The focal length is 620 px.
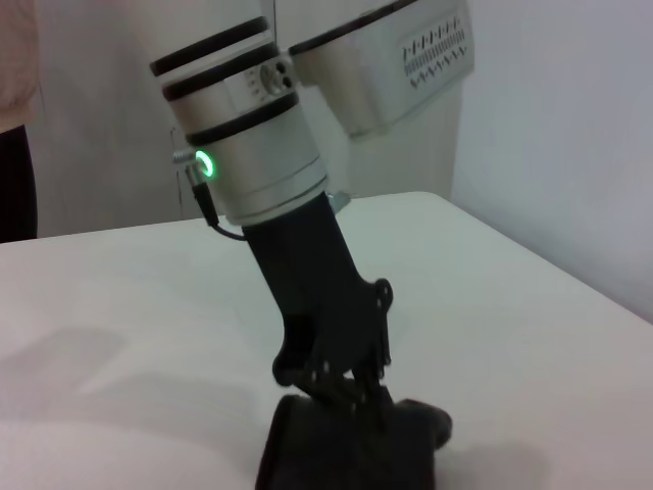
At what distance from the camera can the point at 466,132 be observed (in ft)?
2.833

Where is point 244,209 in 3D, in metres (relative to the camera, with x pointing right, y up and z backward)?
(-0.044, 0.018, -0.306)

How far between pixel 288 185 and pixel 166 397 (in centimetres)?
23.7

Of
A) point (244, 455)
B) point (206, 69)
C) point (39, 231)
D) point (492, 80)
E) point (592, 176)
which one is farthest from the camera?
point (39, 231)

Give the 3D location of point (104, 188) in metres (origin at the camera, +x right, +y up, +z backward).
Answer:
(-0.556, 0.143, -1.514)

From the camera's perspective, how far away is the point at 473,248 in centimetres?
71.6

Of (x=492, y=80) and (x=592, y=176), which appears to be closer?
(x=592, y=176)

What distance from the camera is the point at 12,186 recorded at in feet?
4.153

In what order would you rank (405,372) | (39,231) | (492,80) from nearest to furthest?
(405,372) → (492,80) → (39,231)

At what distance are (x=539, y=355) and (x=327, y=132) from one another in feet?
3.062

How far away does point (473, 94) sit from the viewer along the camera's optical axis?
840 mm

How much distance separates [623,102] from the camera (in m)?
0.611

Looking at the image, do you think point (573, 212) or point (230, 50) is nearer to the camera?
point (230, 50)

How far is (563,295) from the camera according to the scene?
61.9 centimetres

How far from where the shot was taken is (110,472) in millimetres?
395

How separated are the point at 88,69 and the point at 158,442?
3.886 feet

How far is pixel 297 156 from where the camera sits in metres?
0.305

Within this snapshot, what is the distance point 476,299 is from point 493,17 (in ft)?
1.265

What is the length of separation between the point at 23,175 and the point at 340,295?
3.847 ft

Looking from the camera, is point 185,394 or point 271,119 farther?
point 185,394

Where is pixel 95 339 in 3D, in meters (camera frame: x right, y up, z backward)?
(-0.203, -0.079, -0.531)

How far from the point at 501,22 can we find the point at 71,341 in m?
0.607

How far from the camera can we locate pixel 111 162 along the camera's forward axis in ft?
4.885
